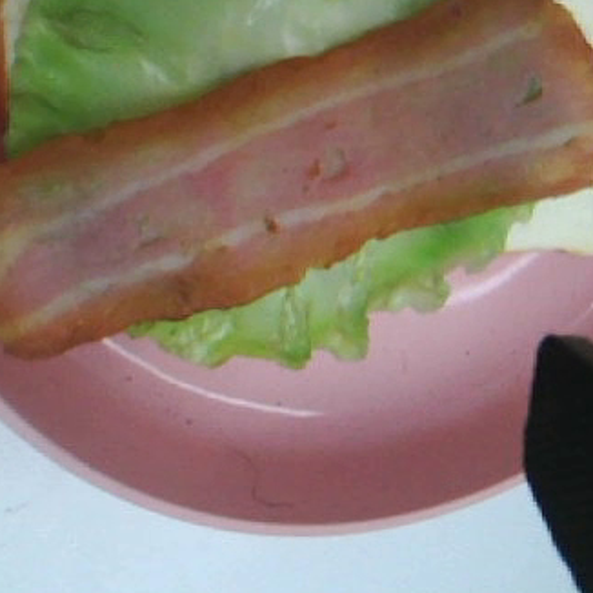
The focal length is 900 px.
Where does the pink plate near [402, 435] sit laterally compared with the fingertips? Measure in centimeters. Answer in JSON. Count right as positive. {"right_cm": 5.0}
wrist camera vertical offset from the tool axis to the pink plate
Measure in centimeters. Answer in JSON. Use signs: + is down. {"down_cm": 6.7}
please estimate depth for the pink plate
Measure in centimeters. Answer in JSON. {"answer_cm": 22.0}
